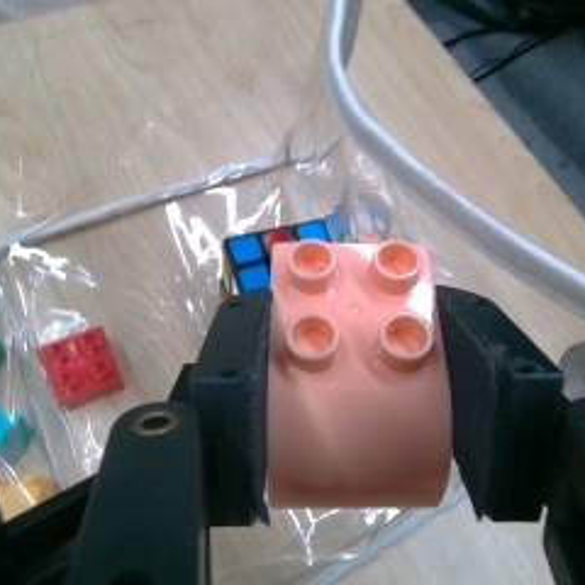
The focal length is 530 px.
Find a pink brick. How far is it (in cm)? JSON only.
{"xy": [354, 366], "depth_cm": 9.1}
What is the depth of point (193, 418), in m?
0.067
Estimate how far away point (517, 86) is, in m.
1.456
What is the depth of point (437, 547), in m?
0.279
